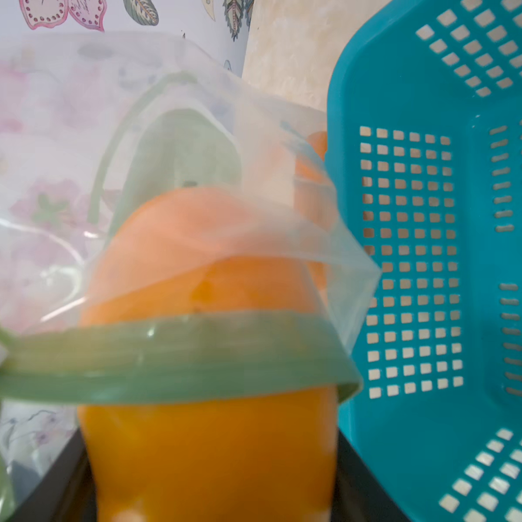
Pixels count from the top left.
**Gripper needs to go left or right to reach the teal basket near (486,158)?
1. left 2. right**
2. right

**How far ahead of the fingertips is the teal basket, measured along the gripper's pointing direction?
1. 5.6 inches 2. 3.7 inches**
1. 5.6 inches

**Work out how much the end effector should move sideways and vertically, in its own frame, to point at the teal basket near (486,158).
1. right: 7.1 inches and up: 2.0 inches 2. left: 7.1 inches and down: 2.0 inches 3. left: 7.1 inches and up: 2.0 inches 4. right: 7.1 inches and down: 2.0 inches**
1. right: 7.1 inches and up: 2.0 inches

